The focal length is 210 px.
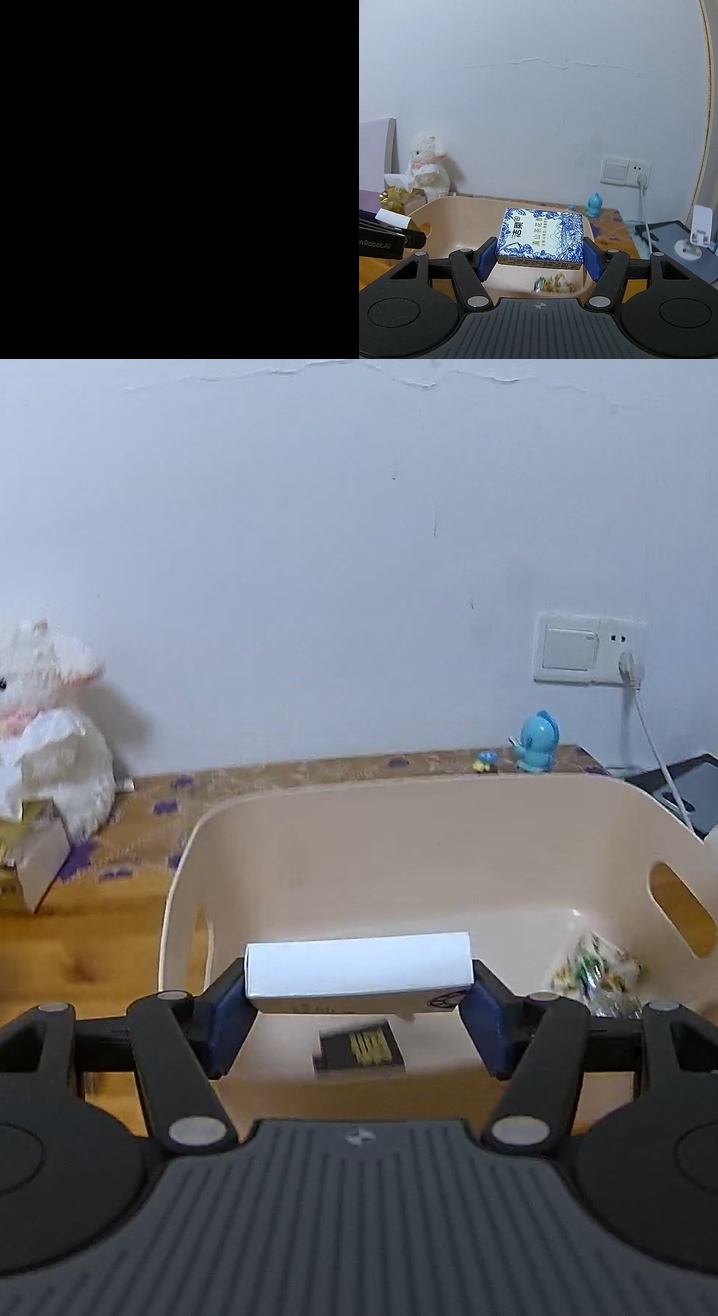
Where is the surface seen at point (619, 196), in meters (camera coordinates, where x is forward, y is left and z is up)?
(0.658, -0.275, -0.055)

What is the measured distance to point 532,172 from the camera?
2.184 ft

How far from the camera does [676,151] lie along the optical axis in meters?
0.59

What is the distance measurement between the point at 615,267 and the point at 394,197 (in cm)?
63.6

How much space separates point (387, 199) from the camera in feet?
1.67

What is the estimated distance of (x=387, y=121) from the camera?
0.61m

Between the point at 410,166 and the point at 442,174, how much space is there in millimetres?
114

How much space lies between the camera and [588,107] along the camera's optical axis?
584mm

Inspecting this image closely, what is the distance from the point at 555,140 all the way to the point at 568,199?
0.660 feet

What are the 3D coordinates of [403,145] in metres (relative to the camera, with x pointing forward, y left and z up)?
(0.684, 0.538, 0.143)

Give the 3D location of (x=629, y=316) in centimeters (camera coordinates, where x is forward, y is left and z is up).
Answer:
(4.5, -2.6, -3.9)

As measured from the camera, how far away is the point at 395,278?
2.41 inches

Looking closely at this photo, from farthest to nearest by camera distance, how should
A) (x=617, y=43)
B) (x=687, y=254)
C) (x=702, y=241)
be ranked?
(x=617, y=43) → (x=687, y=254) → (x=702, y=241)

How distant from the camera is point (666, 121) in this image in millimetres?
562

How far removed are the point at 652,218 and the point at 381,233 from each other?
78.0cm

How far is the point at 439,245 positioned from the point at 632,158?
0.60m

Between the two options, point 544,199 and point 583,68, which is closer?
point 583,68

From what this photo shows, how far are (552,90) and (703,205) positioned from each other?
27.50 inches

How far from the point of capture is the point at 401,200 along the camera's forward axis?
49.1 cm

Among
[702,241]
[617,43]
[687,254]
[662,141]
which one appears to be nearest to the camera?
[702,241]

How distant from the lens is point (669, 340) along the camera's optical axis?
0.03 m

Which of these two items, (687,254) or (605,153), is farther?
(605,153)
